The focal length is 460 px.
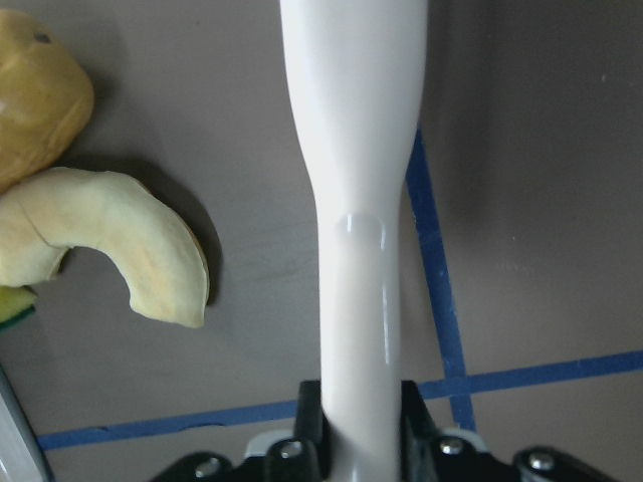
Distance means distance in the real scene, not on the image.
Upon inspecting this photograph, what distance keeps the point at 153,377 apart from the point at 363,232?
0.534ft

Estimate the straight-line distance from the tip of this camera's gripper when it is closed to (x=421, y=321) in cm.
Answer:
6.3

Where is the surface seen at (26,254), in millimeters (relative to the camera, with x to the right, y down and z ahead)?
(-128, 7, 197)

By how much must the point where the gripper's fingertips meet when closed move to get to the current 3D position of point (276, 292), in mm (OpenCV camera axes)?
(-34, -35, 51)

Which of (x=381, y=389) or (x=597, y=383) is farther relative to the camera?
(x=597, y=383)

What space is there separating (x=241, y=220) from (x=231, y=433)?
11.7 centimetres

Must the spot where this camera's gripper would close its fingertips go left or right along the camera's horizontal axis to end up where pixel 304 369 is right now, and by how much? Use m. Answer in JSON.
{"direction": "left", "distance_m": 0.022}

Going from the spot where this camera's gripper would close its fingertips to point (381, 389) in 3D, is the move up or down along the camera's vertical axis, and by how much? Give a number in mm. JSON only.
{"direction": "up", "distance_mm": 18}

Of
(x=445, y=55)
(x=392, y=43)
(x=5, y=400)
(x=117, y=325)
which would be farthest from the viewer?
(x=5, y=400)

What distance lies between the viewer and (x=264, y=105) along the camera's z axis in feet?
0.605

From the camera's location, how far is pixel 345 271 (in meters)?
0.130

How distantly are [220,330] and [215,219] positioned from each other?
0.056m

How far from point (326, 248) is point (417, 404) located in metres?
0.054

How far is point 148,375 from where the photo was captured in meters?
0.236

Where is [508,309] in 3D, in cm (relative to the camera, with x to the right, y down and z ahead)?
(7.9, 3.2, 20.3)

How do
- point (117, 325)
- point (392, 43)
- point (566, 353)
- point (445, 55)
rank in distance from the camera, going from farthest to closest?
point (117, 325)
point (566, 353)
point (445, 55)
point (392, 43)

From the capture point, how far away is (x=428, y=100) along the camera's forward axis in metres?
0.180

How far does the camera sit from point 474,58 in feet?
0.571

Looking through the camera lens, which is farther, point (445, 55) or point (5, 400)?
point (5, 400)

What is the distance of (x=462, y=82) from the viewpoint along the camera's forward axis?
0.176 m

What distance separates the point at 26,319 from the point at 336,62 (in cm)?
20.9

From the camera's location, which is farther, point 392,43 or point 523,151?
point 523,151

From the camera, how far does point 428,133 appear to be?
0.183m

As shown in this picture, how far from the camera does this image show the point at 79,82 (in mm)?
183

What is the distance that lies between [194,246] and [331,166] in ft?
0.311

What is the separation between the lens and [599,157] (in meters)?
0.180

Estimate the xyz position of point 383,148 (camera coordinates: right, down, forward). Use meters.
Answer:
(0.015, -0.025, 0.127)
